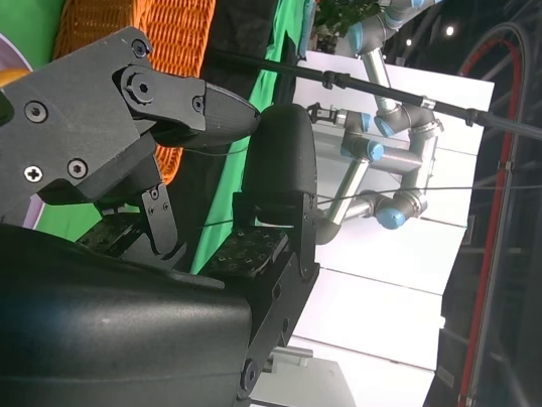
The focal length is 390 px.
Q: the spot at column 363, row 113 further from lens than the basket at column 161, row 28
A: Yes.
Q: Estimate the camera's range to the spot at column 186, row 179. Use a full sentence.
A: Judging by eye, the spot at column 186, row 179 is 0.91 m from the camera.
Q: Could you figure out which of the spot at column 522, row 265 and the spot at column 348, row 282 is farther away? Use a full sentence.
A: Given the spot at column 522, row 265 and the spot at column 348, row 282, the farther one from the lens is the spot at column 522, row 265.
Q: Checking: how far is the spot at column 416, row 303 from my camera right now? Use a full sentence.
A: Along the camera's viewing axis, the spot at column 416, row 303 is 1.96 m out.
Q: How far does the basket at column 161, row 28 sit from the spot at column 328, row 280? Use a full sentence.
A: Measured point to point, the spot at column 328, row 280 and the basket at column 161, row 28 are 1.67 m apart.
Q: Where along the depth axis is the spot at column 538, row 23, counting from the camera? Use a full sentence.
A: From the lens, the spot at column 538, row 23 is about 3.97 m away.
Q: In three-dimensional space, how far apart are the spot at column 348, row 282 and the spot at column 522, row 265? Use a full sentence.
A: Taking depth into account, the spot at column 348, row 282 and the spot at column 522, row 265 are 2.34 m apart.
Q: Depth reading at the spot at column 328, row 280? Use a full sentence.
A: The depth at the spot at column 328, row 280 is 1.98 m.
